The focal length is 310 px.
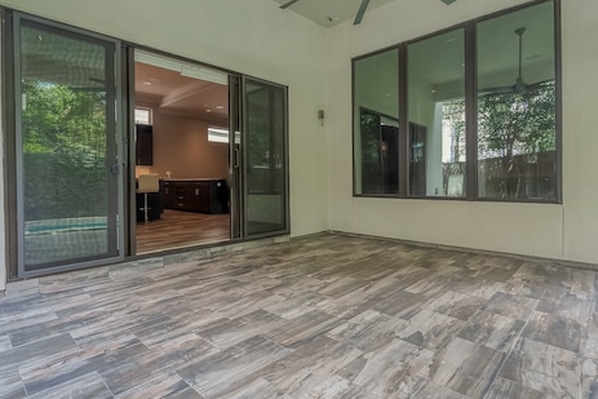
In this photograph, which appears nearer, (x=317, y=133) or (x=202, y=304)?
(x=202, y=304)

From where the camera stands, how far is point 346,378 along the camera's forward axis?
1.63 metres

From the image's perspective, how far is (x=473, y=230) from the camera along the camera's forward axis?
456cm

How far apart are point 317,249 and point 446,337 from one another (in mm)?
2598

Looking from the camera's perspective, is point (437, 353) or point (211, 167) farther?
point (211, 167)

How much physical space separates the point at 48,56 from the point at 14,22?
1.11 ft

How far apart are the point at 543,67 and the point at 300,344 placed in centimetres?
440

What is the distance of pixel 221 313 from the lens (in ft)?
7.71

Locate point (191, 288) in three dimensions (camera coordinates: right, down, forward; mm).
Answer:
(-1013, 820, 2859)

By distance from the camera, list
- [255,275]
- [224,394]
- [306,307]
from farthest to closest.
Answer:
[255,275]
[306,307]
[224,394]

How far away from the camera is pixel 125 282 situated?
117 inches

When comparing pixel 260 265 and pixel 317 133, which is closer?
pixel 260 265

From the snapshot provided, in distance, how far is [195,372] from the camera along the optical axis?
5.31ft

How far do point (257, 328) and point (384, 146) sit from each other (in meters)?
4.09

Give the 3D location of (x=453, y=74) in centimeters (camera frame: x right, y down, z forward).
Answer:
(221, -184, 467)

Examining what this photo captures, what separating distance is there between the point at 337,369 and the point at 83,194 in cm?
284

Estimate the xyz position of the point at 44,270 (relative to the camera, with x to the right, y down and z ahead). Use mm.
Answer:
(-2366, 654, 2697)

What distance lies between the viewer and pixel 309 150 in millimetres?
5626

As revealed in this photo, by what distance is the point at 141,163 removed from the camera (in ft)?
28.9

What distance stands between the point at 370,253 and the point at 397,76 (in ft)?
9.52

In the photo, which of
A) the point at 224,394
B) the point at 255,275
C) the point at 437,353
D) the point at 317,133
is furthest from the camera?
the point at 317,133

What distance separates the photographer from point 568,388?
1.66m

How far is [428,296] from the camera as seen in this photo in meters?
2.83
